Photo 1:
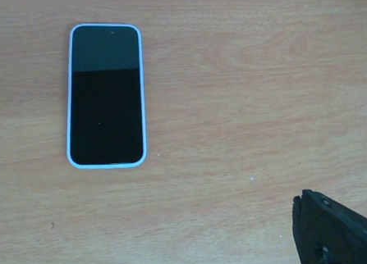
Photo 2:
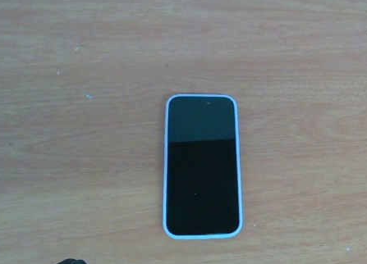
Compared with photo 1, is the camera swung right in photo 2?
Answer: No.
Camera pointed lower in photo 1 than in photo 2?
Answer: Yes.
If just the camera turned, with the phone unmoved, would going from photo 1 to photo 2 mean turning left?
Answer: Yes.
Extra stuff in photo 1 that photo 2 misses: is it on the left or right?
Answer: Right.
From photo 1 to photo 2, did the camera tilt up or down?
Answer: Up.
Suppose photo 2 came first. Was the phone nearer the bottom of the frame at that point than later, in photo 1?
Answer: Yes.
